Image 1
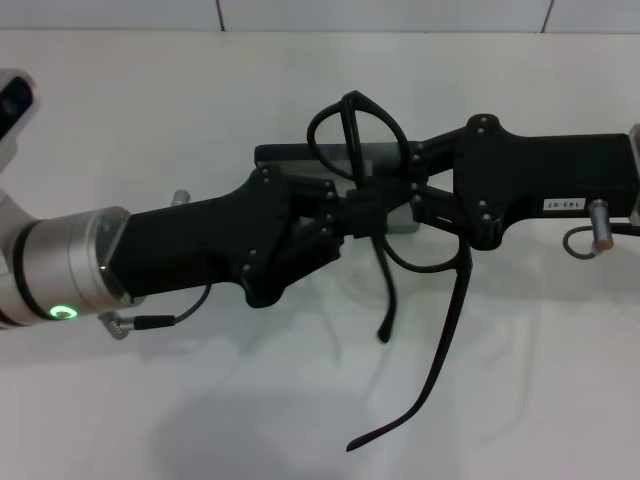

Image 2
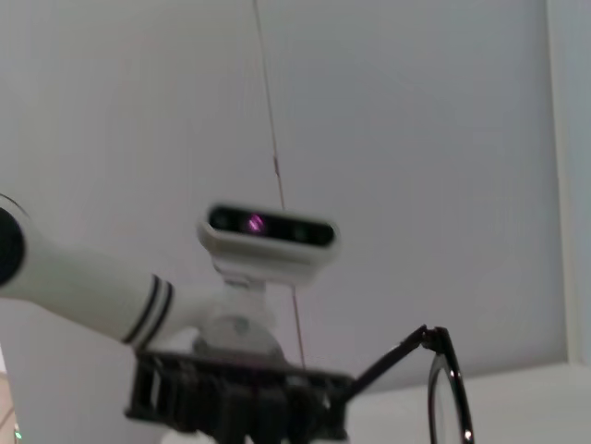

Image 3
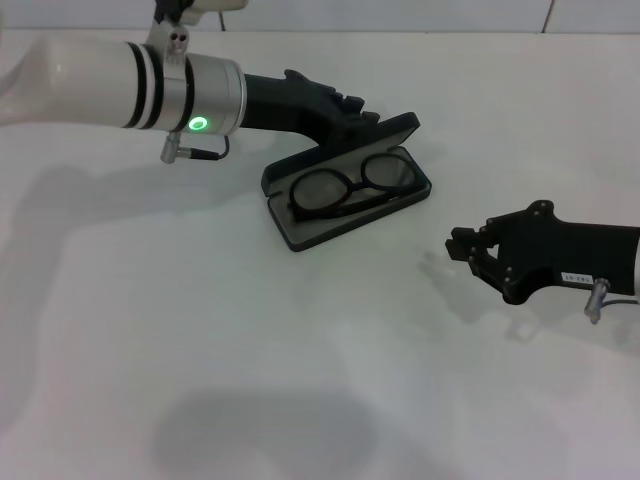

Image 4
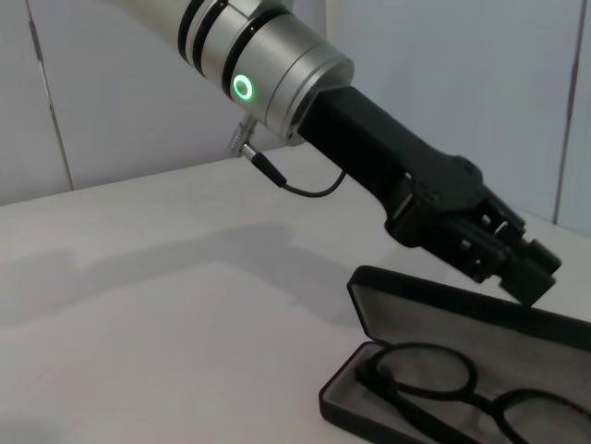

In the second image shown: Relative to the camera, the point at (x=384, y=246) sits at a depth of 76cm.
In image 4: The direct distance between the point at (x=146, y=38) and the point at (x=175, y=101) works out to 9cm.
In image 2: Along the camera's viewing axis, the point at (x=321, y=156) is 73cm out.
